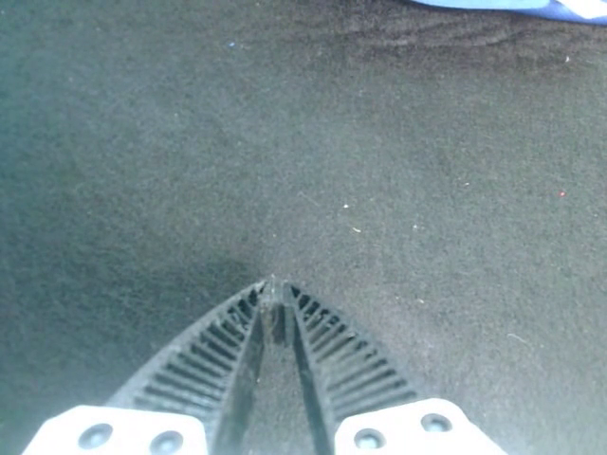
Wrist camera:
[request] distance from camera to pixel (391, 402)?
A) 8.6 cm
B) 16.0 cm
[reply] A
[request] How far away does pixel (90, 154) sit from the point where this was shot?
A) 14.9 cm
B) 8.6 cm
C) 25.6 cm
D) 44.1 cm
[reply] A
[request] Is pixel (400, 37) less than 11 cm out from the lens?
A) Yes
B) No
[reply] B
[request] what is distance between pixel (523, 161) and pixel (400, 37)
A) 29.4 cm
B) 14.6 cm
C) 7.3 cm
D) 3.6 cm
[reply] C
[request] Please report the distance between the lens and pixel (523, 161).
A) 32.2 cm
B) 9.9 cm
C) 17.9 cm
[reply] C
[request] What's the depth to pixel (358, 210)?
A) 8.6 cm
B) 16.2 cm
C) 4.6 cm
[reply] B
